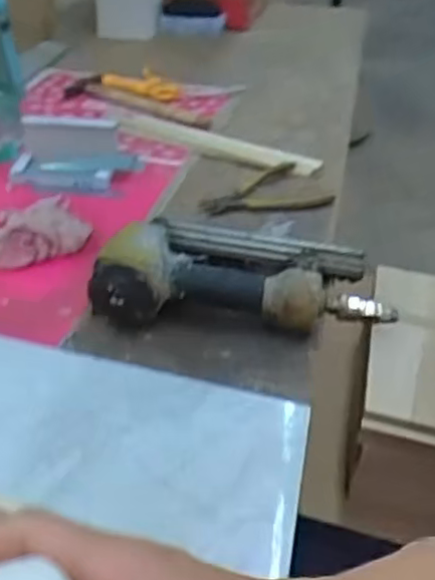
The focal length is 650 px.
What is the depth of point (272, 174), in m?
0.77
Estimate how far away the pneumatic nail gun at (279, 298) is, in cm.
60.0
